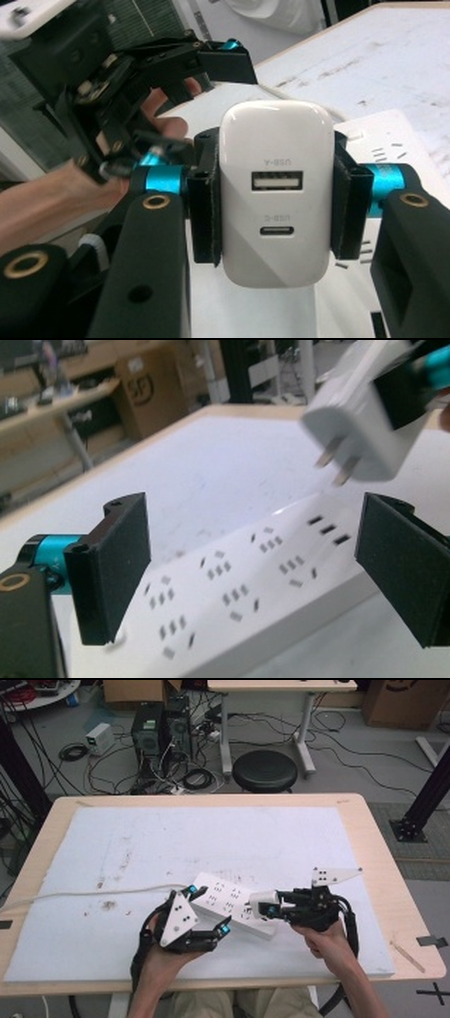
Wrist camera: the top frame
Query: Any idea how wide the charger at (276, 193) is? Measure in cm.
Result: About 3.3 centimetres
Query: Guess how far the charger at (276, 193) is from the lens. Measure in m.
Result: About 0.092 metres
